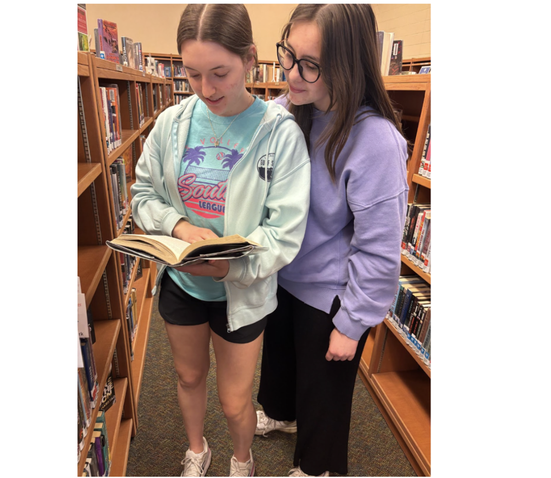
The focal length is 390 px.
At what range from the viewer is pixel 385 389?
2.08 meters

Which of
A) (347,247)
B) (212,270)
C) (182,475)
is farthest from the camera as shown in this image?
(182,475)

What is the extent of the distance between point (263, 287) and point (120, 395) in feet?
3.03

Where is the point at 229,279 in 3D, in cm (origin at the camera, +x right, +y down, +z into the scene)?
(-13, 11, 105)

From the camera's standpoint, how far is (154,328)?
270 centimetres

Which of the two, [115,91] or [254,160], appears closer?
[254,160]

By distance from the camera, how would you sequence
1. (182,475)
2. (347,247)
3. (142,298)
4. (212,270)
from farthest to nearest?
(142,298)
(182,475)
(347,247)
(212,270)

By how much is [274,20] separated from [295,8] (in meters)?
8.15

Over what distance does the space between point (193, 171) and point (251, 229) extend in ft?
0.78

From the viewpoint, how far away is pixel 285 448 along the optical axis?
1775 millimetres

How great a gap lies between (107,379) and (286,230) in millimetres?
919

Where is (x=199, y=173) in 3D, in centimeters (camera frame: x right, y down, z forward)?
(-22, -19, 111)

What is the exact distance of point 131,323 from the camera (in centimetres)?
228

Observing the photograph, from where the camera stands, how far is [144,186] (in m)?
1.21

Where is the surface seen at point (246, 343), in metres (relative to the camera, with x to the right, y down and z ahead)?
(-0.09, 0.33, 1.23)

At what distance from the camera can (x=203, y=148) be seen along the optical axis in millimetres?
1127

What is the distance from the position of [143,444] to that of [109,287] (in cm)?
80

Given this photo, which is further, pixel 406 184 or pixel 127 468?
pixel 127 468

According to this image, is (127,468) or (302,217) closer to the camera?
(302,217)

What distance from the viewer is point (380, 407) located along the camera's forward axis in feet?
6.79

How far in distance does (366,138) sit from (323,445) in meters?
1.12

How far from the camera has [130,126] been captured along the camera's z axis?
104 inches

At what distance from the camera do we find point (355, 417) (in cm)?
200
